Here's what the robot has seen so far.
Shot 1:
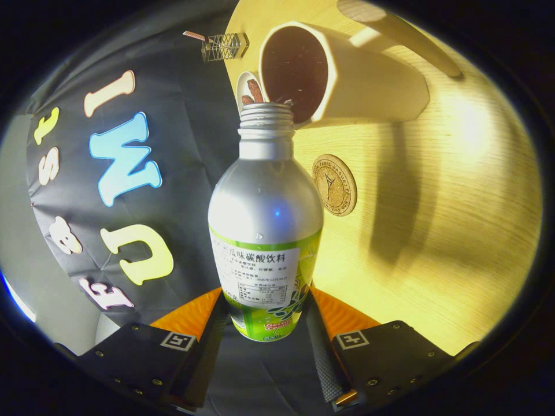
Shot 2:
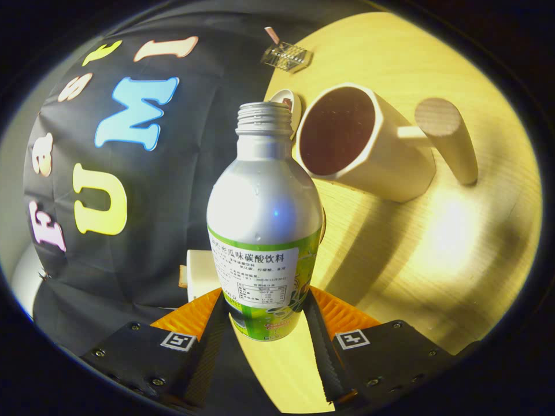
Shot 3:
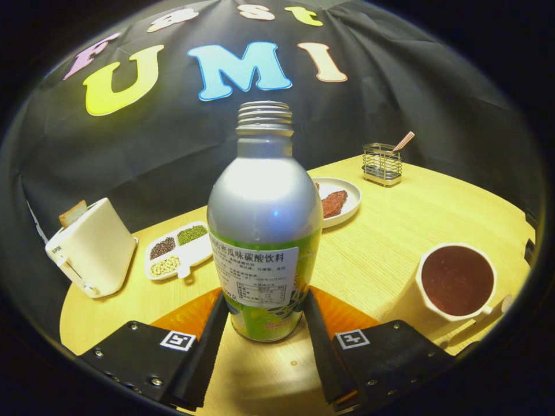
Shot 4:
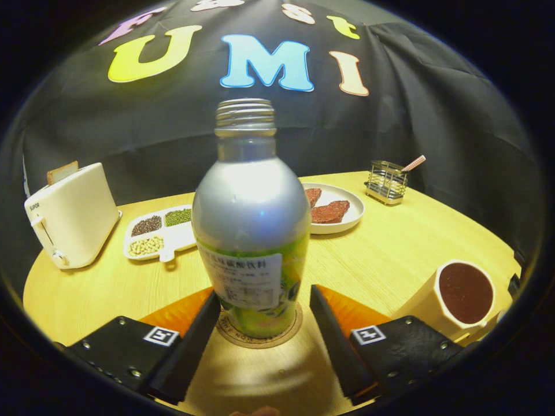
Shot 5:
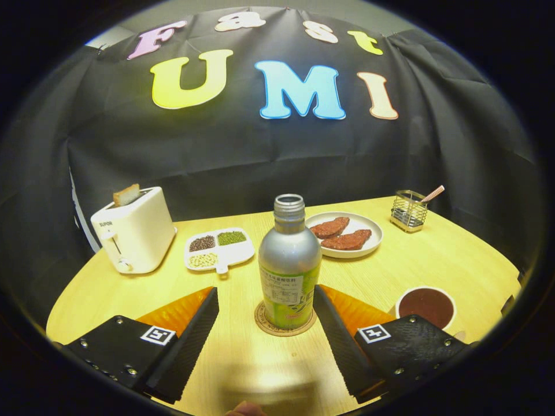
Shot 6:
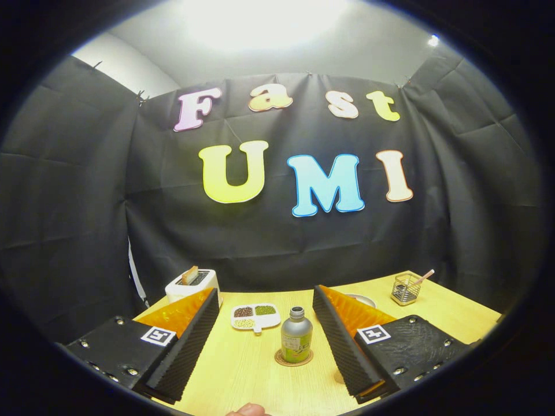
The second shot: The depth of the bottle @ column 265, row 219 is 7.6 cm.
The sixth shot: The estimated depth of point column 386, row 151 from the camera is 82.8 cm.
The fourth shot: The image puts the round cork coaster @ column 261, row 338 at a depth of 12.0 cm.
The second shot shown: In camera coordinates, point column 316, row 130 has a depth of 14.4 cm.
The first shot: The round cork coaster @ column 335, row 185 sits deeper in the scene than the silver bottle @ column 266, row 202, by 16.4 cm.
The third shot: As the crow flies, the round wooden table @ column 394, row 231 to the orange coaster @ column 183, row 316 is 30.2 cm.
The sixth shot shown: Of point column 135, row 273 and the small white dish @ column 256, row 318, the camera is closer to the small white dish @ column 256, row 318.
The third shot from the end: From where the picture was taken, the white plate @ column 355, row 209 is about 34.5 cm away.
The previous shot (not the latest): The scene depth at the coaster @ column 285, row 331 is 18.3 cm.
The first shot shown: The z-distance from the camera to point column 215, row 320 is 9.2 cm.
